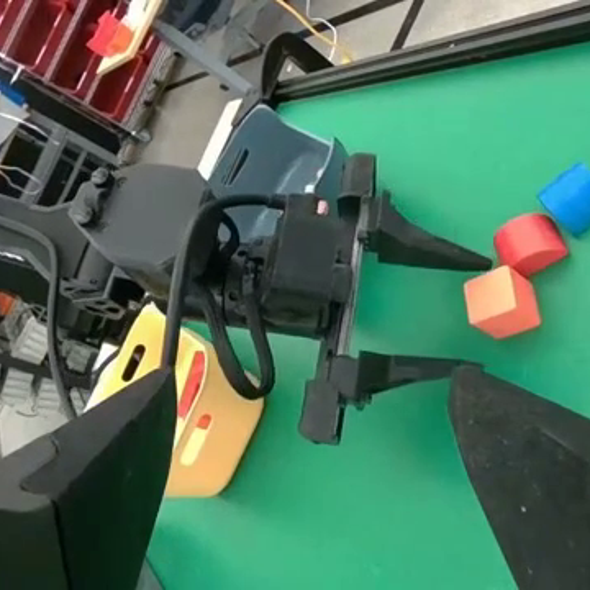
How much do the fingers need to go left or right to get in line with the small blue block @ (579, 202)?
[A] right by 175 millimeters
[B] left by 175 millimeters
A
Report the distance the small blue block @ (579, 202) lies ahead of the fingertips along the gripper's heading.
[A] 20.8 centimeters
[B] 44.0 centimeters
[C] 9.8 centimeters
A
